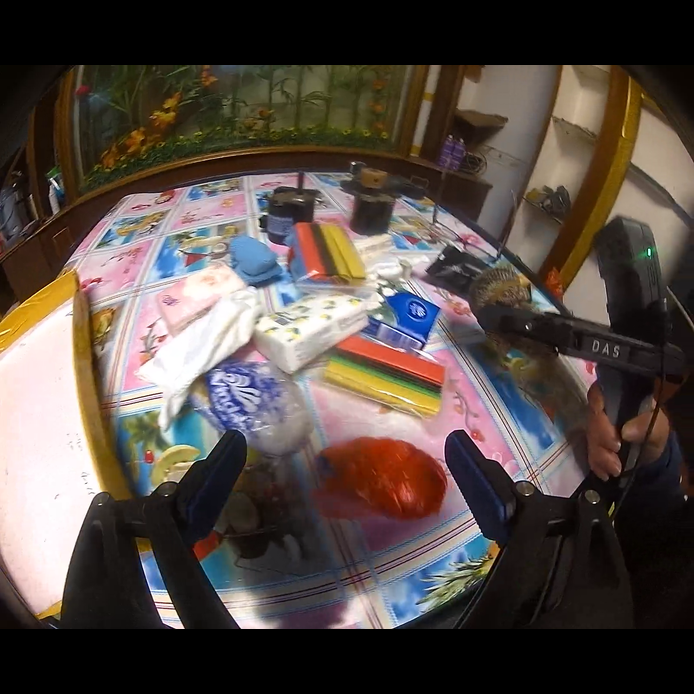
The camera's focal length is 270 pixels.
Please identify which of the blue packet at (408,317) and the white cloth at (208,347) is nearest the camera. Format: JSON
{"estimate": "white cloth"}
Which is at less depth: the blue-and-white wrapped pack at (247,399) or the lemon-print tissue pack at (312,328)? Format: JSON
{"estimate": "blue-and-white wrapped pack"}
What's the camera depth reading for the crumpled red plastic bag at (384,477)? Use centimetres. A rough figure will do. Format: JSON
{"estimate_cm": 11}
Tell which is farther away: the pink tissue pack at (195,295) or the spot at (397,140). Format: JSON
{"estimate": "spot at (397,140)"}
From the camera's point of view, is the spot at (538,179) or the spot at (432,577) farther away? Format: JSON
{"estimate": "spot at (538,179)"}
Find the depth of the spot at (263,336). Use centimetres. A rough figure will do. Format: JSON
{"estimate_cm": 17}
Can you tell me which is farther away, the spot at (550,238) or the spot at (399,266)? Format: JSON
{"estimate": "spot at (550,238)"}
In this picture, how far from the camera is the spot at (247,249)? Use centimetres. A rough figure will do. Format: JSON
{"estimate_cm": 22}
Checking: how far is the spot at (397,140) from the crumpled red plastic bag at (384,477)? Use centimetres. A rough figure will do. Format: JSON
{"estimate_cm": 164}
